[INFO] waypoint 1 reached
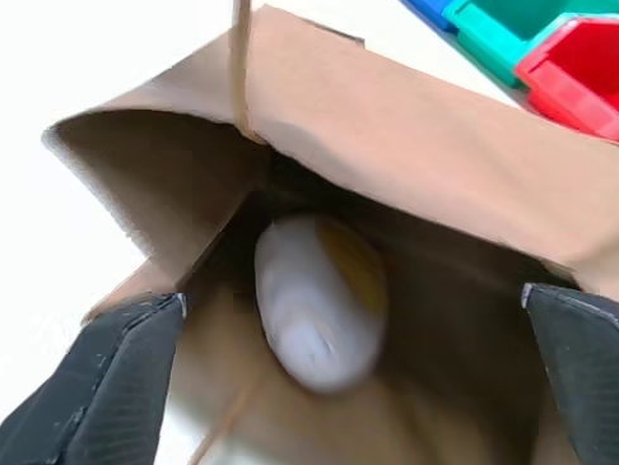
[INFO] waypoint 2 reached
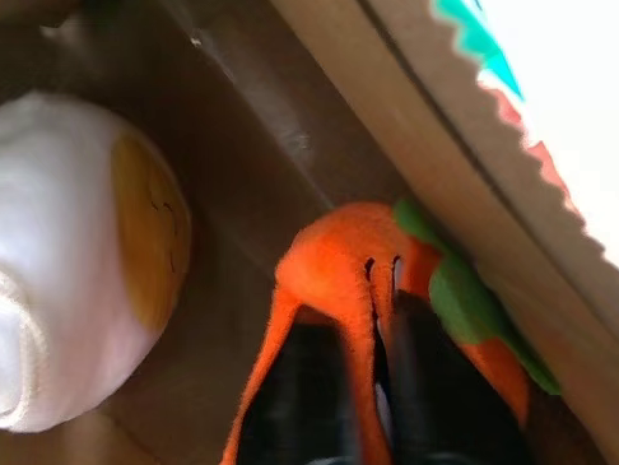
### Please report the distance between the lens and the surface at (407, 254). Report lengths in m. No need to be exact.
0.07 m.

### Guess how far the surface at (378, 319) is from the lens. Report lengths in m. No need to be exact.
0.08 m.

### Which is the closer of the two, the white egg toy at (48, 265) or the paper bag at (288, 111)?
The white egg toy.

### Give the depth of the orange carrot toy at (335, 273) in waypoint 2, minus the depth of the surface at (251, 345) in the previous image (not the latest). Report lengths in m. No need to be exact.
-0.13 m.

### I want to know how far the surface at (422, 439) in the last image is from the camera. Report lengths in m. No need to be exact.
0.06 m.

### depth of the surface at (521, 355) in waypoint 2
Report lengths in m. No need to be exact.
0.08 m.

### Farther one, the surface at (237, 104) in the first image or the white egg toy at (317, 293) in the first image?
The white egg toy at (317, 293) in the first image.

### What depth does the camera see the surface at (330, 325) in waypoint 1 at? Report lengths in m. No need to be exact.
0.19 m.

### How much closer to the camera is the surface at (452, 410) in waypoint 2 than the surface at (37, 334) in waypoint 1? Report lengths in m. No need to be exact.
0.14 m.

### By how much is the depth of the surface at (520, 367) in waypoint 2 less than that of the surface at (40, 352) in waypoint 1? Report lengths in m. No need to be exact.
0.12 m.

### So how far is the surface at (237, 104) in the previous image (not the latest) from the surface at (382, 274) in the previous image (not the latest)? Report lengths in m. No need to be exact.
0.11 m.

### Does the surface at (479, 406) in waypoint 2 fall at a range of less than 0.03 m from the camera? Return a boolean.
False

